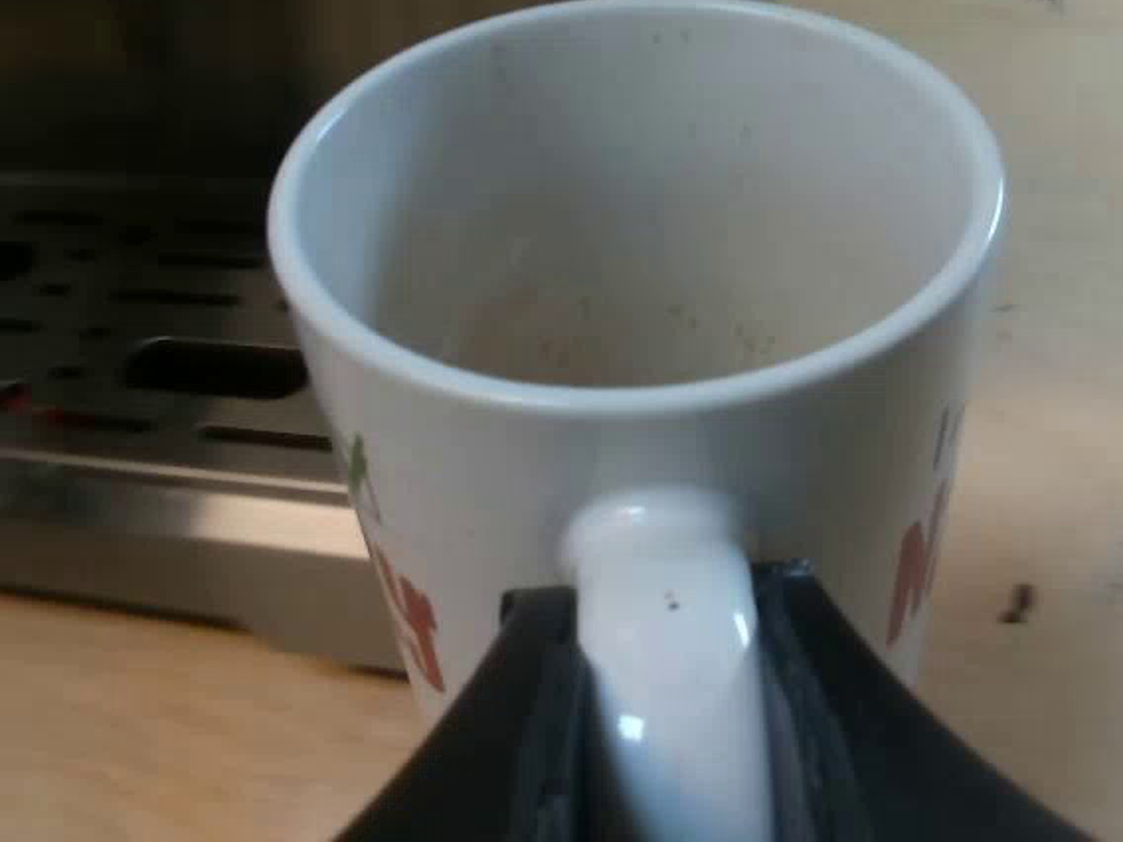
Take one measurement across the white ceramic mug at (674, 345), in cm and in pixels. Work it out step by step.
Real size ≈ 7.4 cm
Edge pixels: (312, 371), (974, 325)
Apparent size = √((974 - 312)² + (371 - 325)²) = 664 px
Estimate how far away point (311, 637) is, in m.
0.303
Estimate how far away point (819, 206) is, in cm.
17.3
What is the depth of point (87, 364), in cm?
33.6
